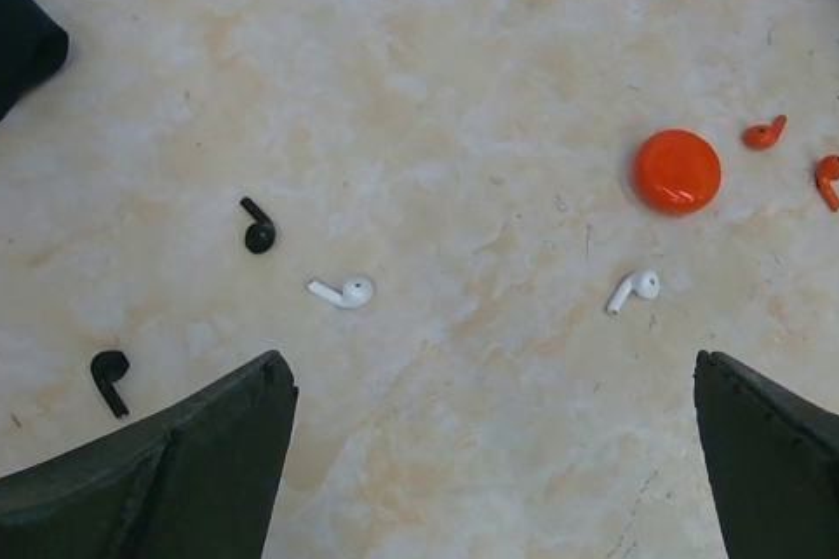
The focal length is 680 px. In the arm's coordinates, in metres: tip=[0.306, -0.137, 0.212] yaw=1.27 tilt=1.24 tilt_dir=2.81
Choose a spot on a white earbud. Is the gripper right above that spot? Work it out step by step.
White earbud: at (355, 291)
Where the gripper would land: (470, 465)
Offset right in the image ≈ -0.058 m
Offset up in the image ≈ 0.083 m
Image right, in the arm's axes = (cos(yaw), sin(yaw)) = (cos(1.27), sin(1.27)) = (0.296, 0.955)
Image up, in the arm's axes = (-sin(yaw), cos(yaw)) = (-0.955, 0.296)
Move = offset right · image right + offset up · image up = -0.058 · (0.296, 0.955) + 0.083 · (-0.955, 0.296) = (-0.096, -0.031) m
Goal = tip + move = (0.306, -0.137) + (-0.096, -0.031) = (0.210, -0.168) m
Length of the move = √((-0.096)² + (-0.031)²) = 0.101 m
Lined up (within 0.02 m)? 0.101 ≥ 0.02, so no
